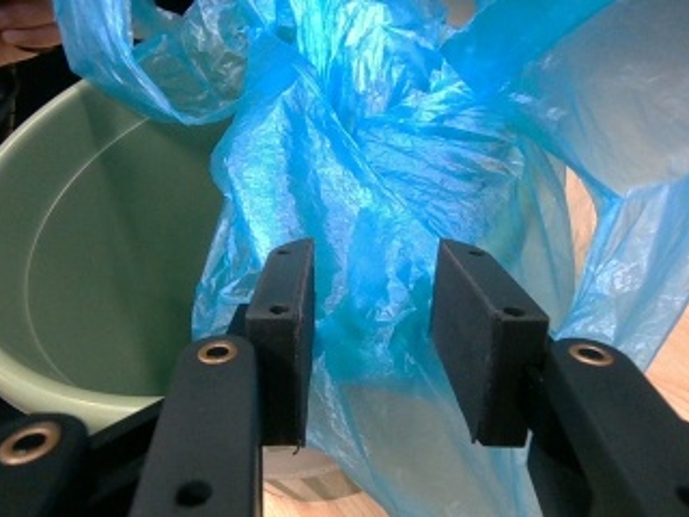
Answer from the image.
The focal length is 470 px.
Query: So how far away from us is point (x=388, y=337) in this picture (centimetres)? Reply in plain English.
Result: From the viewpoint of this photo, point (x=388, y=337) is 11.9 cm away.
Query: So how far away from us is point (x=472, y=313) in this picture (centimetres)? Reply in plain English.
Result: From the viewpoint of this photo, point (x=472, y=313) is 8.3 cm away.
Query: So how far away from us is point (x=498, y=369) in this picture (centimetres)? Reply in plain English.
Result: From the viewpoint of this photo, point (x=498, y=369) is 7.6 cm away.
